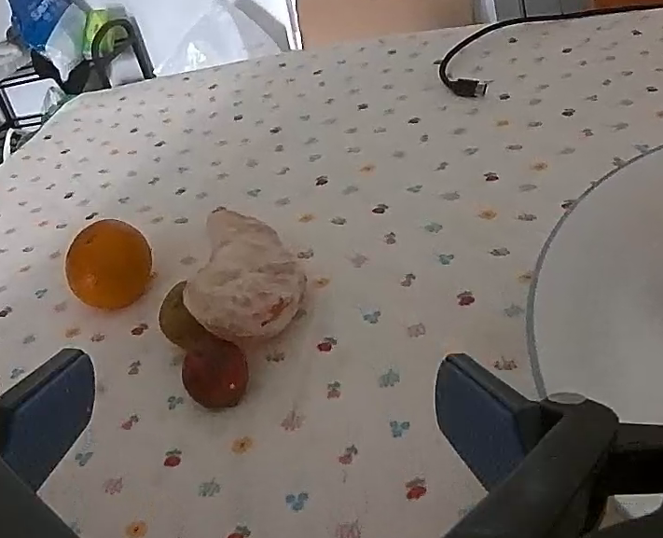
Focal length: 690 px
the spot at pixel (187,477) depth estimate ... 23.3cm.
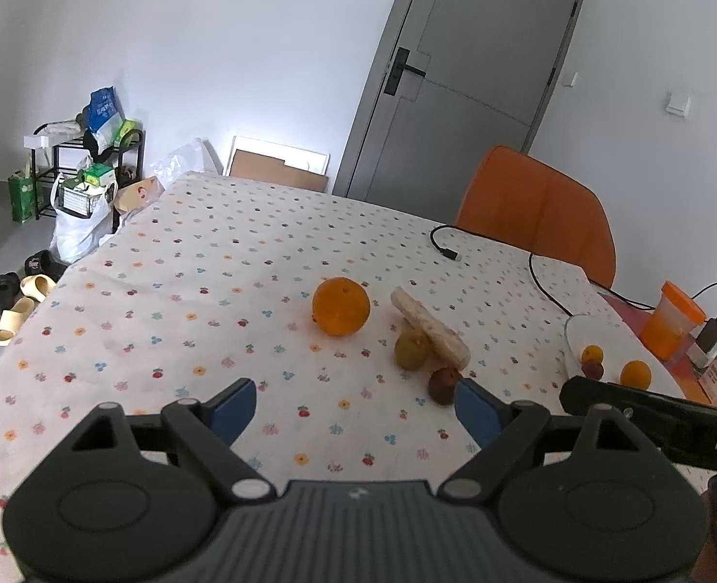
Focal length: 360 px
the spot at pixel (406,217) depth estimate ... 53.2cm.
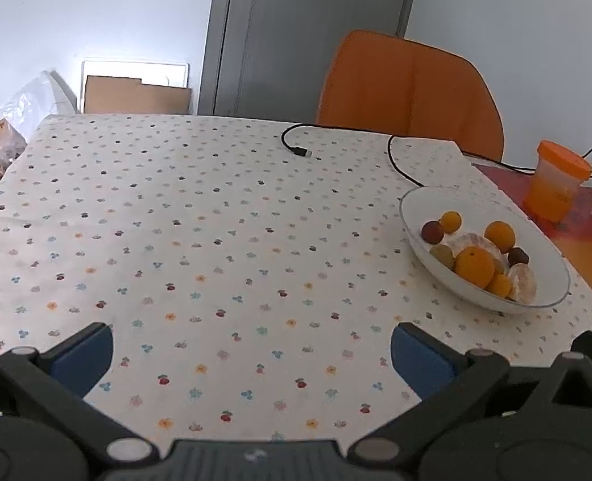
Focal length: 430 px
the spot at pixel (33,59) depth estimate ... 144.3cm.
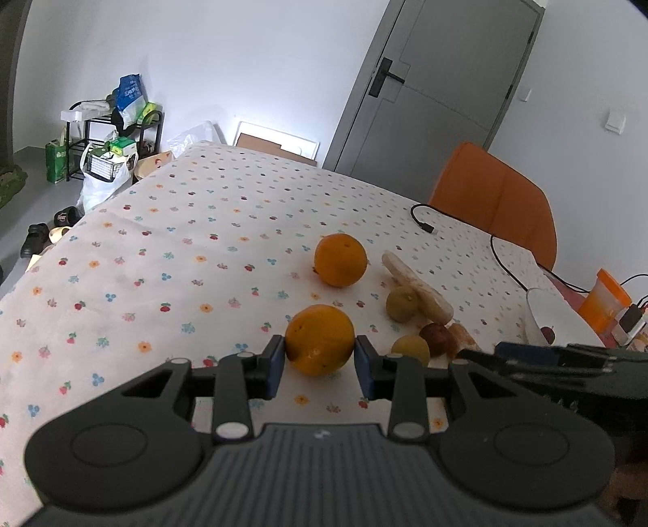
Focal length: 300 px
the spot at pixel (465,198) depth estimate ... 68.4cm.
